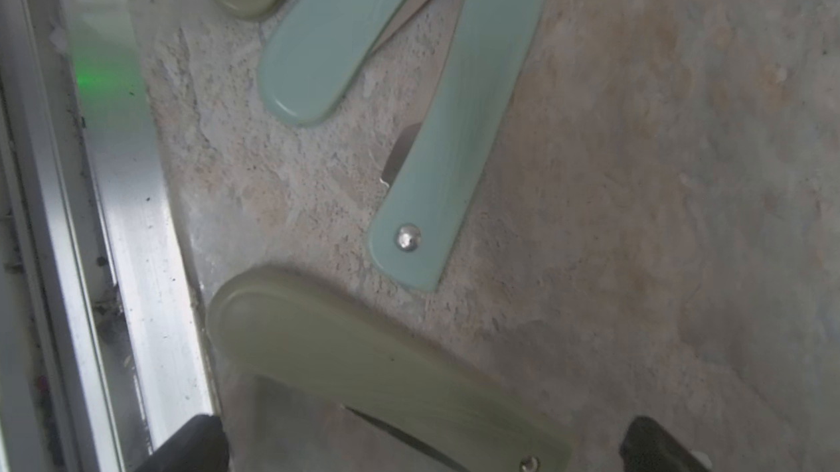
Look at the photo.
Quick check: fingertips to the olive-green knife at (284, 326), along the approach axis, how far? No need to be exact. Approximately 21 millimetres
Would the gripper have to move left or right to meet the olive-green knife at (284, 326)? Left
